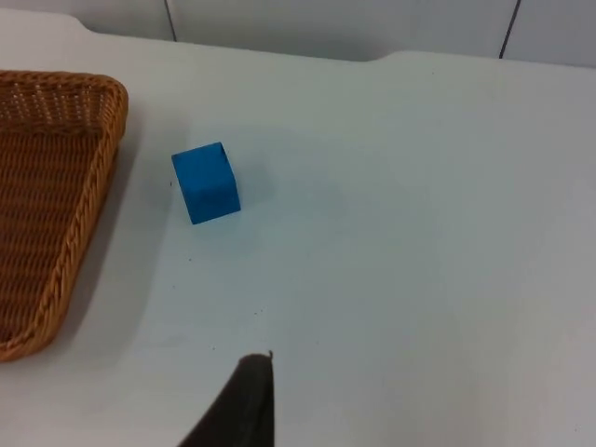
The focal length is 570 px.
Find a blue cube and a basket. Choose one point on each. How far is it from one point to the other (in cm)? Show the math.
Blue cube: at (203, 169), depth ~ 51.4 cm
Basket: at (62, 120), depth ~ 59.0 cm
Offset across the image ~ 16.7 cm
Depth offset = 59.0 - 51.4 = 7.6 cm
Total distance = sqrt(offset across the image**2 + depth offset**2) = sqrt(16.7**2 + 7.6**2) = 18.3 cm
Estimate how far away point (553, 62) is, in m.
0.646
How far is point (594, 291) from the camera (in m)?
0.491
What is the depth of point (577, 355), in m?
0.462
